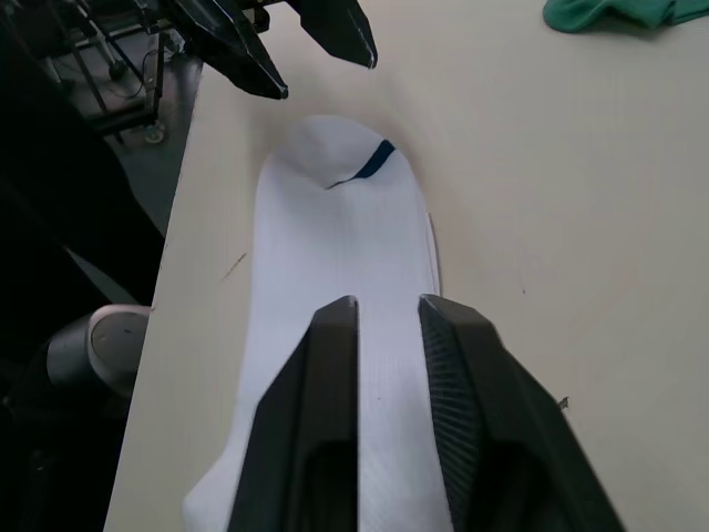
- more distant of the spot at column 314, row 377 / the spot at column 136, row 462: the spot at column 136, row 462
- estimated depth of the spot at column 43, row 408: 11.3 in
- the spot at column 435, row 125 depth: 10.1 in
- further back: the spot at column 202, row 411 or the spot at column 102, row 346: the spot at column 102, row 346
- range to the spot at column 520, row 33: 11.8 in
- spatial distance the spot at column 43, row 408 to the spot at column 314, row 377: 12.2 in
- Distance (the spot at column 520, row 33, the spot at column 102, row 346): 15.1 in
